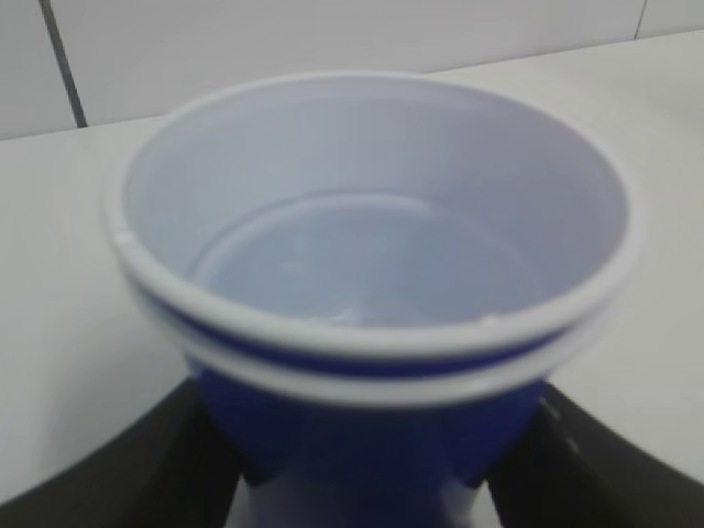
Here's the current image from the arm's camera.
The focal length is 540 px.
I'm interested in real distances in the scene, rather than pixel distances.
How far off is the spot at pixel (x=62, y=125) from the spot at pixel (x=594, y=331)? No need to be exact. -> 11 inches
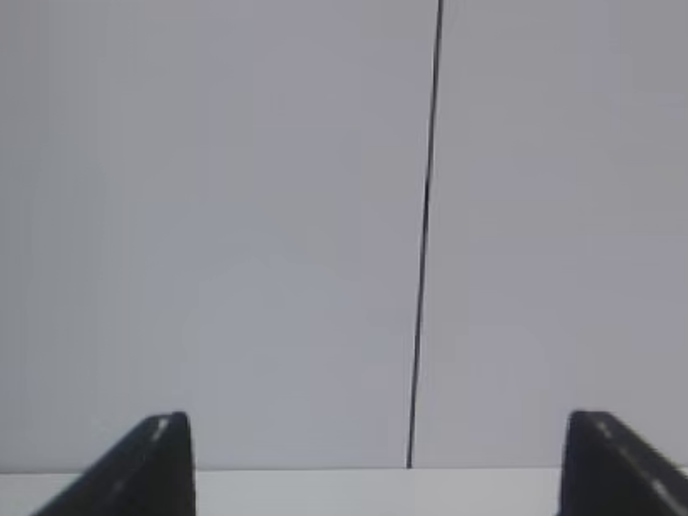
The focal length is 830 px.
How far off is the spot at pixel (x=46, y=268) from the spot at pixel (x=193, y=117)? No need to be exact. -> 7 inches
